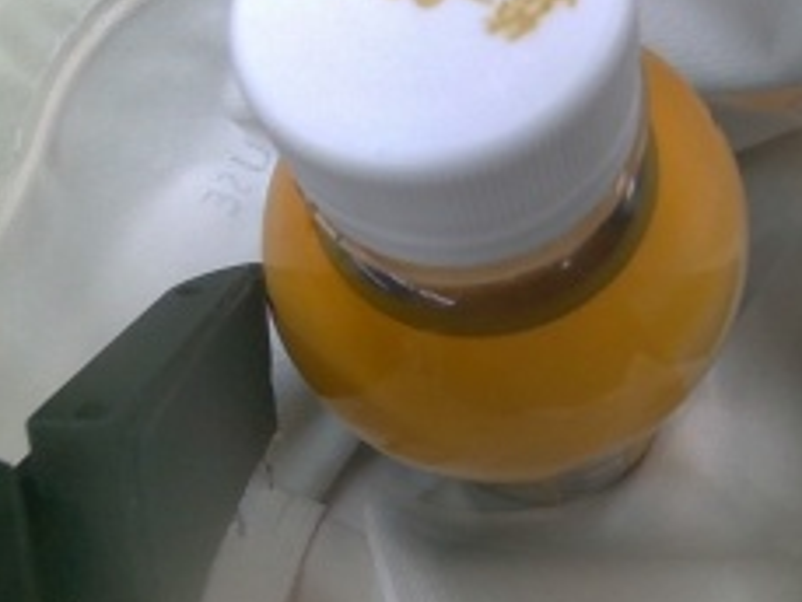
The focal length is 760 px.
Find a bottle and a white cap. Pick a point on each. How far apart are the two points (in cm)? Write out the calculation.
Bottle: pixel (506, 204), depth ~ 5.3 cm
White cap: pixel (439, 57), depth ~ 5.0 cm
Offset in the image plane ~ 1.0 cm
Depth offset = 5.3 - 5.0 = 0.3 cm
Straight-line distance = sqrt(offset in the image plane**2 + depth offset**2) = sqrt(1.0**2 + 0.3**2) = 1.0 cm
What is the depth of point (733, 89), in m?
0.15
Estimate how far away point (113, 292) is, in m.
0.16
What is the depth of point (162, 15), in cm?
17.3
